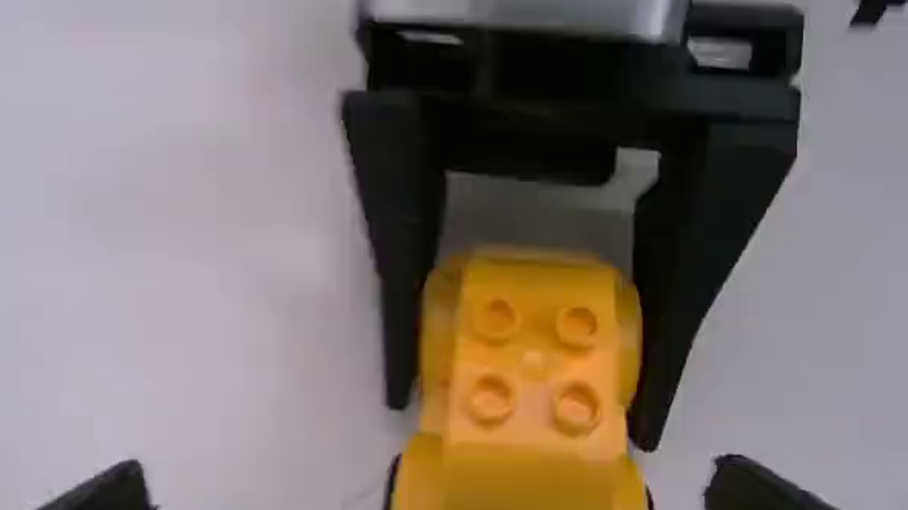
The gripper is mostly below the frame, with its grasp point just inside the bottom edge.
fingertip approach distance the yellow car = 27 mm.
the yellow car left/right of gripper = Right.
